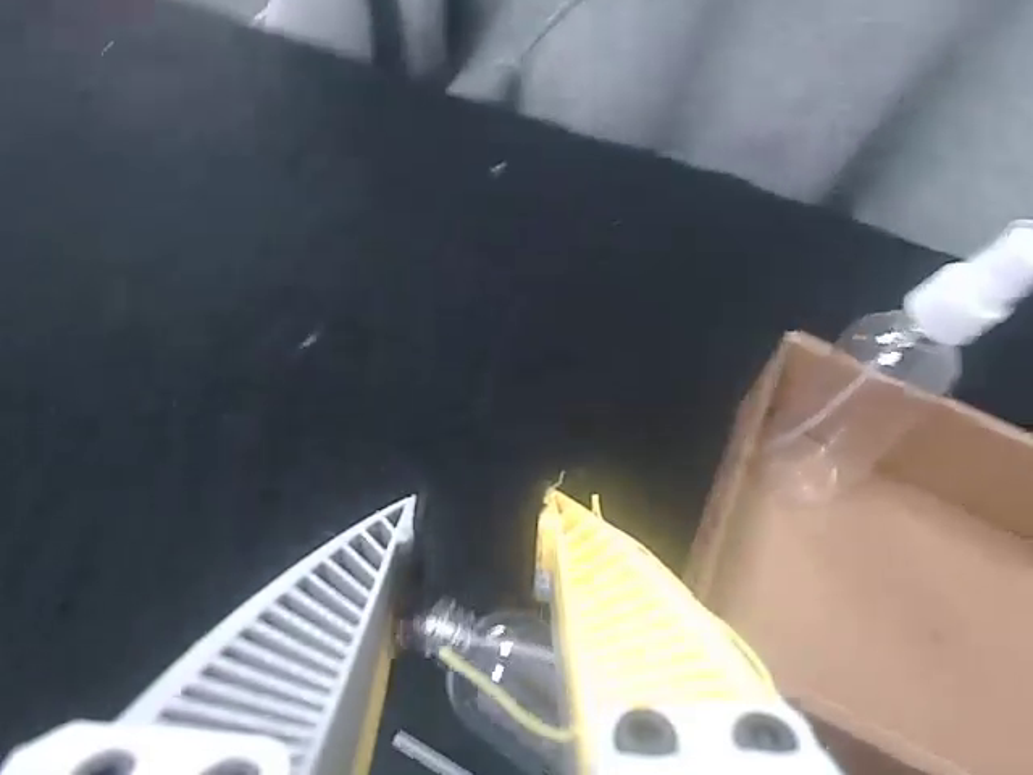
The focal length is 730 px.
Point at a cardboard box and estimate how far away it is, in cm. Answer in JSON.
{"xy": [880, 598], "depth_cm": 30.3}
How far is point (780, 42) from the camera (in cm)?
54.9
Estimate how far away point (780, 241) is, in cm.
44.0
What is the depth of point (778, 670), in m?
0.278
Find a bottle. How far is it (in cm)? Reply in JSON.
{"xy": [830, 448], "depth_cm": 31.8}
